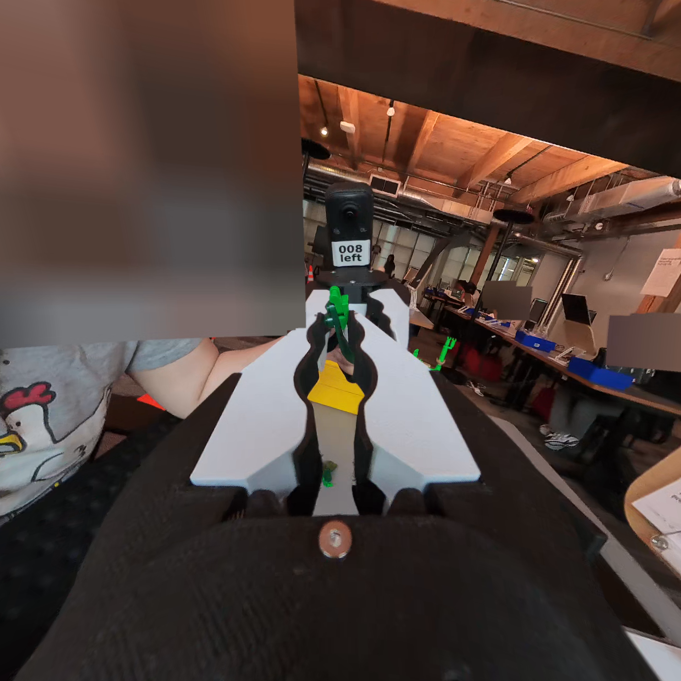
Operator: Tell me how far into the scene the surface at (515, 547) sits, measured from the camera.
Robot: 0.05 m
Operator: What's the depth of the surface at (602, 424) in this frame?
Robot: 2.24 m
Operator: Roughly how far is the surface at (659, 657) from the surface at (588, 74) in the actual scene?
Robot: 3.52 m
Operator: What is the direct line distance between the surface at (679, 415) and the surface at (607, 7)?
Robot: 3.00 m
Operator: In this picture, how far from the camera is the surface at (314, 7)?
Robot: 2.37 m
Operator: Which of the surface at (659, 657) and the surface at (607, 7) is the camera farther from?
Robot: the surface at (607, 7)
